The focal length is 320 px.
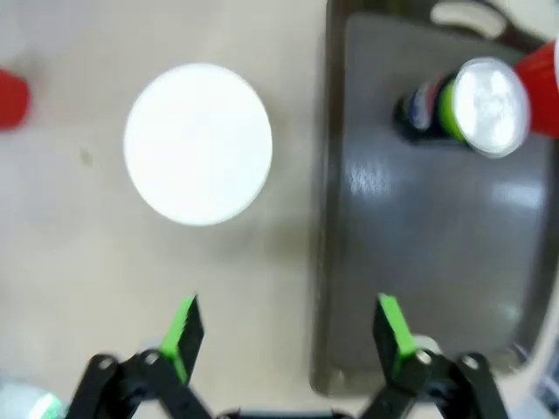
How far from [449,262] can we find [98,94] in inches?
15.20

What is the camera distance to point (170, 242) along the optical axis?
0.290 m

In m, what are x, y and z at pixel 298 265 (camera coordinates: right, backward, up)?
(0.013, -0.290, -0.046)

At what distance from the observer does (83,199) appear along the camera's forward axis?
0.934 feet

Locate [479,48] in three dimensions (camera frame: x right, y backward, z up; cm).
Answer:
(19.2, -23.9, 16.5)

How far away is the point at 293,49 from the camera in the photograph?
9.89 inches

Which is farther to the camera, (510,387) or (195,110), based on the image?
(510,387)

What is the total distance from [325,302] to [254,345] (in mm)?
93

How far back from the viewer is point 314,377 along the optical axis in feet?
0.930

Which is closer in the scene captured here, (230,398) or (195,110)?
(195,110)

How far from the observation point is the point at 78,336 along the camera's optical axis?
0.323 metres

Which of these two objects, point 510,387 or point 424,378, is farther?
point 510,387

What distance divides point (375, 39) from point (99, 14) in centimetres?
28.1

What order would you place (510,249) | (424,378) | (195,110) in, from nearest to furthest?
(424,378)
(195,110)
(510,249)

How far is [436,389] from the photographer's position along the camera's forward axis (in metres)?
0.082

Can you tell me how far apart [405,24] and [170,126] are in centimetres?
22.5

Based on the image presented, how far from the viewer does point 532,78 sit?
7.13 inches

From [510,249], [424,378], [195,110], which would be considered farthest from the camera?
[510,249]

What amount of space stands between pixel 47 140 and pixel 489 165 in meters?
0.460

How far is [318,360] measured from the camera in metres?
0.287

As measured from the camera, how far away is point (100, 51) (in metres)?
0.253

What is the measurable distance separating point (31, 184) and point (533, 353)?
2.077ft

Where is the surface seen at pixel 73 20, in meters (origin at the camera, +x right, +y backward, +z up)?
(-0.231, -0.245, 0.215)
